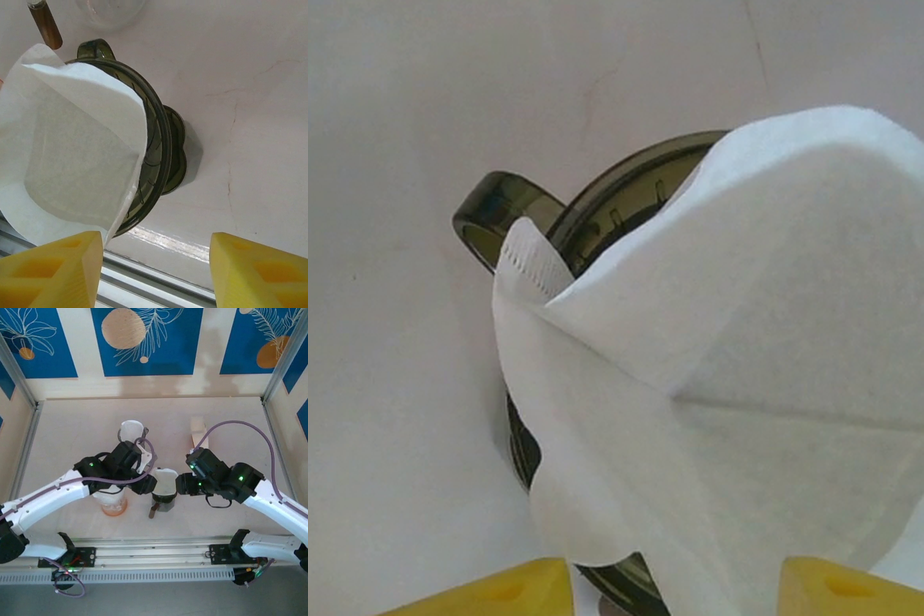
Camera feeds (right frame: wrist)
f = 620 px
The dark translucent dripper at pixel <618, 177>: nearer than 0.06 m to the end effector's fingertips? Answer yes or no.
No

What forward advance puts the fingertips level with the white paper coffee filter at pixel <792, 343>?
6.8 cm

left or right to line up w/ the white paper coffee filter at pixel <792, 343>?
Right

